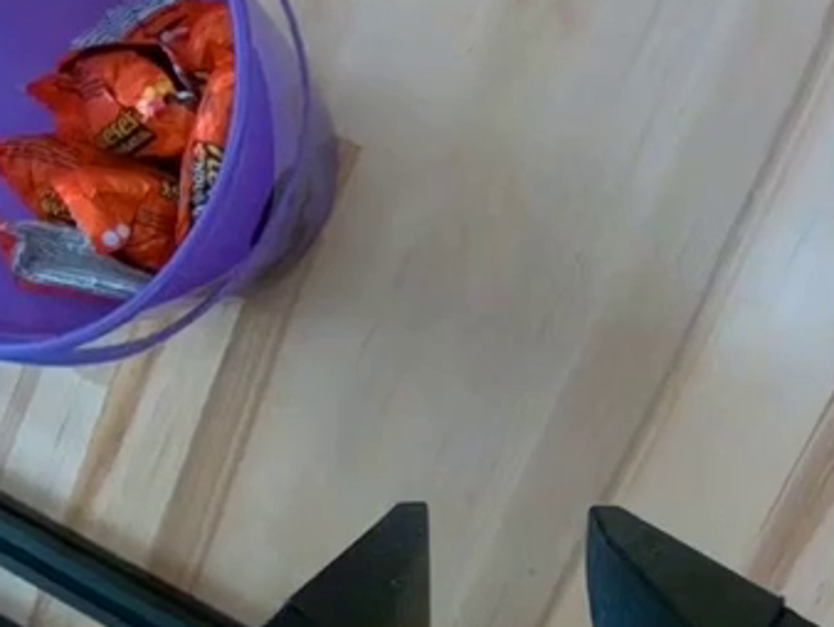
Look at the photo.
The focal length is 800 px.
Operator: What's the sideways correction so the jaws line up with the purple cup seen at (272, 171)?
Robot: 0.058m to the left
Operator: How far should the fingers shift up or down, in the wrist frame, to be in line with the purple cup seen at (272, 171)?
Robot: 0.039m up
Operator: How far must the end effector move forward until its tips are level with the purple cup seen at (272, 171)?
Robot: Approximately 0.140m
